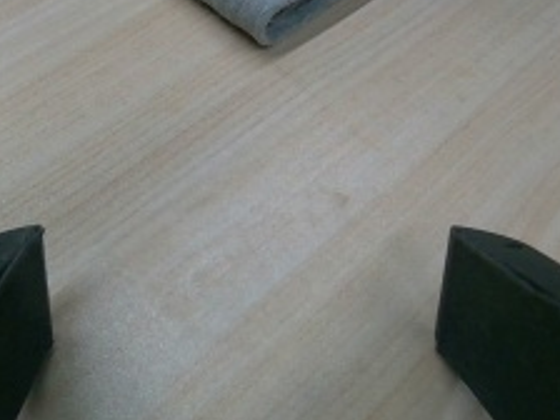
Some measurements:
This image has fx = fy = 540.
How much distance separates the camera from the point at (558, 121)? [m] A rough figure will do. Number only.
0.15
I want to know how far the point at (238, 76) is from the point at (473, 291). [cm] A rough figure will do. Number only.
8
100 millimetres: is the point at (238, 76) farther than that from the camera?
yes
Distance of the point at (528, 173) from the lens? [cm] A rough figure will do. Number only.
14
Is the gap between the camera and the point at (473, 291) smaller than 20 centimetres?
yes
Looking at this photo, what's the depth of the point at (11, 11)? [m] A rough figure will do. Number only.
0.14
